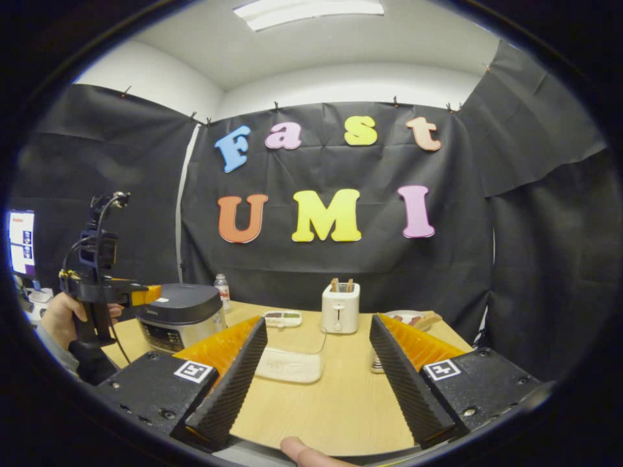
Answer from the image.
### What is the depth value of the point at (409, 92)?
Somewhere near 1178 mm.

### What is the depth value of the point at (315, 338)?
Somewhere near 591 mm.

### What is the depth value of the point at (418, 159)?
Somewhere near 999 mm.

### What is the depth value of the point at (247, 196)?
Somewhere near 1097 mm.

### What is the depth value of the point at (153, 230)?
Somewhere near 930 mm.

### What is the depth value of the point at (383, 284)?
Somewhere near 934 mm.

